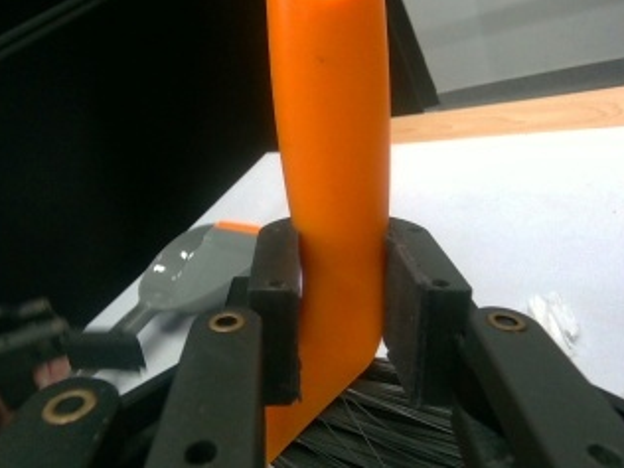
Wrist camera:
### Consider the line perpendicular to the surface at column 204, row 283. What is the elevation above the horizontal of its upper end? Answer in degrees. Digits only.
89

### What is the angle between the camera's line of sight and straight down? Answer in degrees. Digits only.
59

